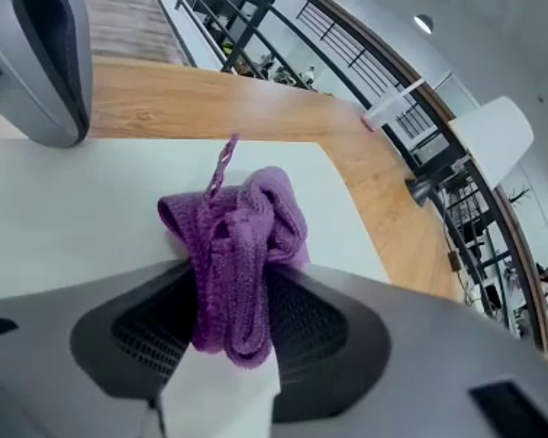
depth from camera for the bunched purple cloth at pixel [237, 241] 3.9 inches.
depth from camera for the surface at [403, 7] 122.2 inches.
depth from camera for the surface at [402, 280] 15.0 inches.
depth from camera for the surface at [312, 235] 7.3 inches.
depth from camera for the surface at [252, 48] 124.0 inches.
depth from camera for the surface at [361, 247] 8.6 inches.
